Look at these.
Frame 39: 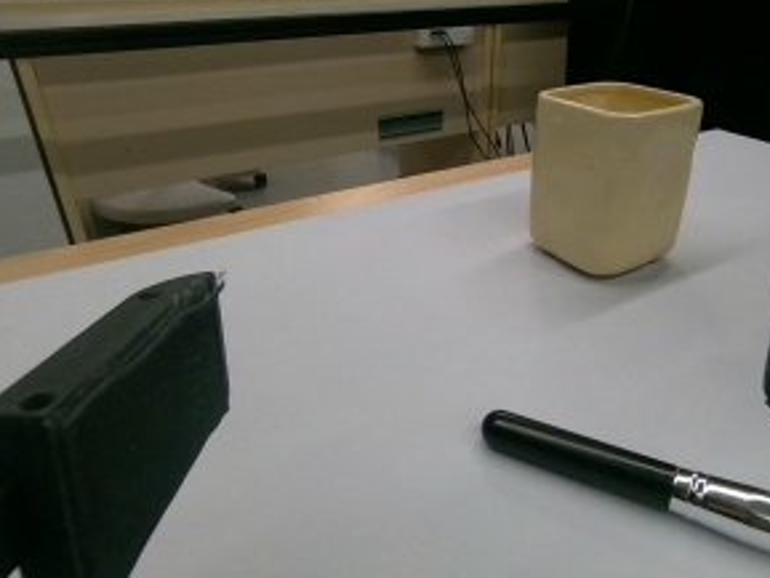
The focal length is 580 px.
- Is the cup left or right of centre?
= right
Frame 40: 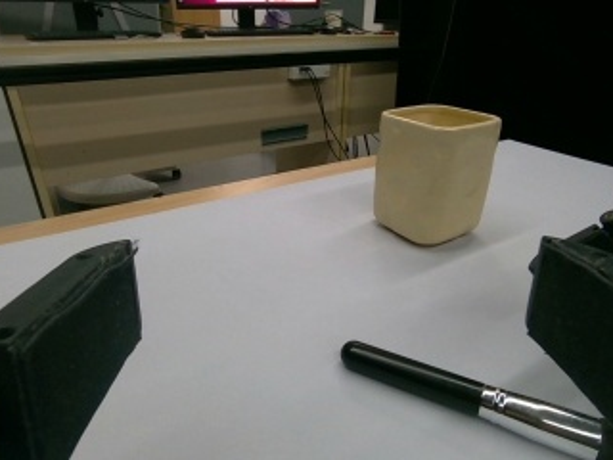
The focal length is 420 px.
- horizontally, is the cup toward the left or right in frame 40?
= right
